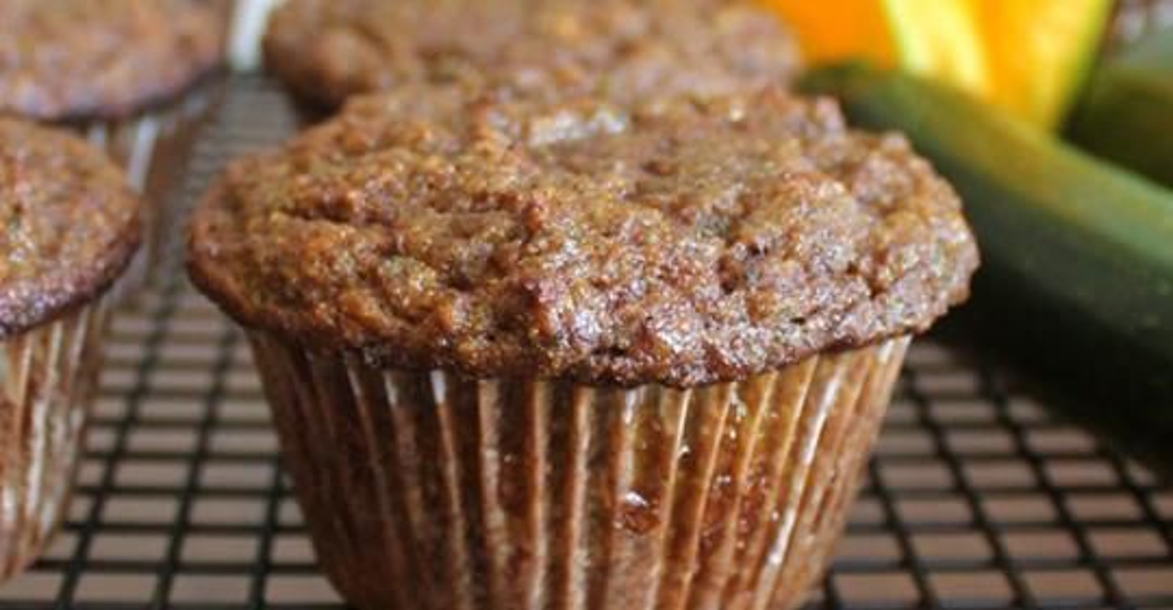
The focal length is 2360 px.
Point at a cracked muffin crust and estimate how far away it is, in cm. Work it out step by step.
Pixel: (587, 239)
Edges: (190, 239), (972, 239)
Size in the image = 972 − 190 = 782 px
True size ≈ 8.0 cm
Depth = focal length × true size ÷ size in the image = 2360 × 8.0 ÷ 782 = 24.1 cm
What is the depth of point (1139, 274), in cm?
28.3
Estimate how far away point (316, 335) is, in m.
0.236
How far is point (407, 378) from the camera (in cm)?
23.9
